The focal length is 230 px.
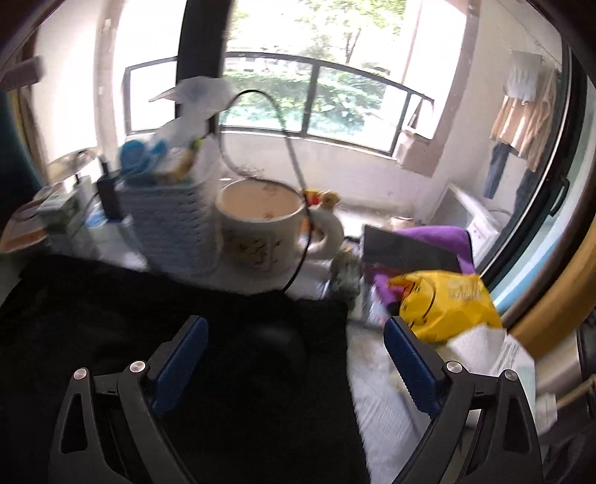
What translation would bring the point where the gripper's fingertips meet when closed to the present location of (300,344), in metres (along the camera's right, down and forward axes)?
(0.004, 0.039, 0.054)

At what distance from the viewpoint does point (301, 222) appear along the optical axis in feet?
0.81

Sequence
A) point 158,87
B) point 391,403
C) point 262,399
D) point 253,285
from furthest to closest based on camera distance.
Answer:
point 158,87 → point 253,285 → point 391,403 → point 262,399

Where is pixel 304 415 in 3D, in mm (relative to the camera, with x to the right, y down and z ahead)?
(7, 116, 138)

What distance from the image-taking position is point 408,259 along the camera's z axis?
0.890 ft

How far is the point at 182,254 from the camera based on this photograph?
0.23 metres

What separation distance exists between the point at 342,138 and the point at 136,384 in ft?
6.41

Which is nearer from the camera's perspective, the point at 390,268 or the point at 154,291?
the point at 154,291

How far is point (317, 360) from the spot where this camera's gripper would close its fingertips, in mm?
72

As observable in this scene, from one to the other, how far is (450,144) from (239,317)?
201.6 centimetres

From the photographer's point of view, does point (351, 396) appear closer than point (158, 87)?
Yes

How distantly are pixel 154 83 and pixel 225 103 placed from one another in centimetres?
180.2

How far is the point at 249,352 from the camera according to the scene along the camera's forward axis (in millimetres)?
171

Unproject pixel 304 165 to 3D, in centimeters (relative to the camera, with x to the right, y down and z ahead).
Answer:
(8.7, -73.7, 180.3)

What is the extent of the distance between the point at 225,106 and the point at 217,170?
9.2 centimetres

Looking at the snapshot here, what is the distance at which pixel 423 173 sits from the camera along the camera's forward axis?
5.354ft

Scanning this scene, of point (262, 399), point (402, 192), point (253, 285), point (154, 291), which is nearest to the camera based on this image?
point (262, 399)

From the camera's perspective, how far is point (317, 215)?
245 mm

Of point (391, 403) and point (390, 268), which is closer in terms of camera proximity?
point (391, 403)

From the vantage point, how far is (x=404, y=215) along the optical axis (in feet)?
6.46

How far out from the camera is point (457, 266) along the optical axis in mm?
275

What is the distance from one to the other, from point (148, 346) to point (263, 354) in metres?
0.10

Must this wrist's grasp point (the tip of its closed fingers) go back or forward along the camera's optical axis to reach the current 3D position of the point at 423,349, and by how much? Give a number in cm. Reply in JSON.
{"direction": "back", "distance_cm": 5.2}

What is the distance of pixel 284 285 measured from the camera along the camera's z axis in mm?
256

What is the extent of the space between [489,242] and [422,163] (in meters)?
0.84

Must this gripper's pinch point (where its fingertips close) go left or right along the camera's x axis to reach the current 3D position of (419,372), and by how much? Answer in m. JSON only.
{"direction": "right", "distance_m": 0.047}

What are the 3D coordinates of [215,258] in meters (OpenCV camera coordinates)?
(-0.091, 0.003, 0.254)
